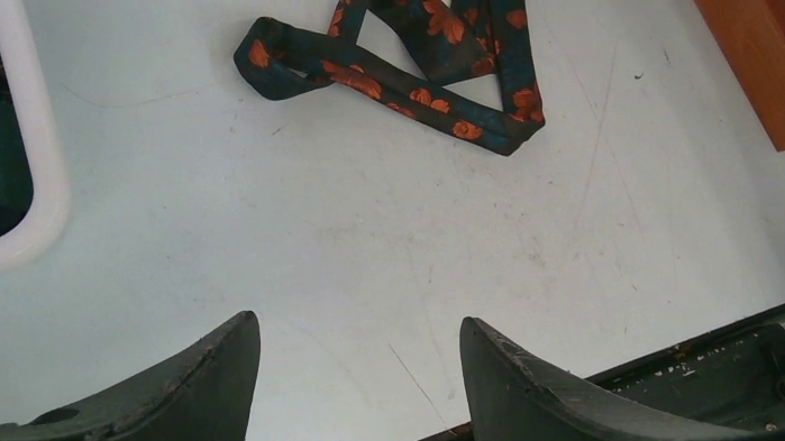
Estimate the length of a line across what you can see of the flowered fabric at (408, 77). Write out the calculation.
True size: about 25.2 cm
Edges: (243, 77), (535, 77)
Size in the image = 535 - 243 = 292 px
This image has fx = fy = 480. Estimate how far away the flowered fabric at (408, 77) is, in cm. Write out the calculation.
Distance = focal length * true size / size in the image = 480 * 25.2 / 292 = 41.4 cm
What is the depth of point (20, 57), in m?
0.242
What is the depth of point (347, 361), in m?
0.358
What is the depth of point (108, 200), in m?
0.346
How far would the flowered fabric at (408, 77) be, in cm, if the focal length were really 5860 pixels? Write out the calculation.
Distance = focal length * true size / size in the image = 5860 * 25.2 / 292 = 505.7 cm
